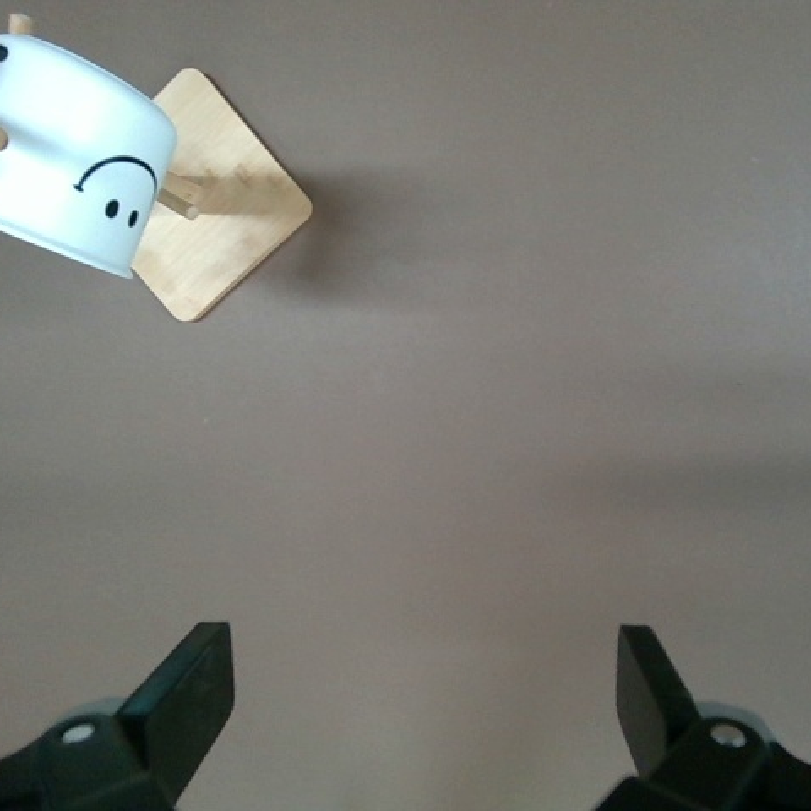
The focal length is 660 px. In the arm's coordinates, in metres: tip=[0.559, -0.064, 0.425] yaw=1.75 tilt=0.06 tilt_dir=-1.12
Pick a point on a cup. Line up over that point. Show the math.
Cup: at (73, 186)
Going straight down, the gripper lands at: (485, 431)
Offset right in the image ≈ -0.178 m
Offset up in the image ≈ 0.156 m
Image right, in the arm's axes = (cos(yaw), sin(yaw)) = (cos(1.75), sin(1.75)) = (-0.178, 0.984)
Image up, in the arm's axes = (-sin(yaw), cos(yaw)) = (-0.984, -0.178)
Move = offset right × image right + offset up × image up = -0.178 × (-0.178, 0.984) + 0.156 × (-0.984, -0.178) = (-0.122, -0.203) m
New position = tip + move = (0.559, -0.064) + (-0.122, -0.203) = (0.437, -0.267) m
Length of the move = √((-0.122)² + (-0.203)²) = 0.237 m
Lined up before moving (within 0.02 m)? 0.237 ≥ 0.02, so no
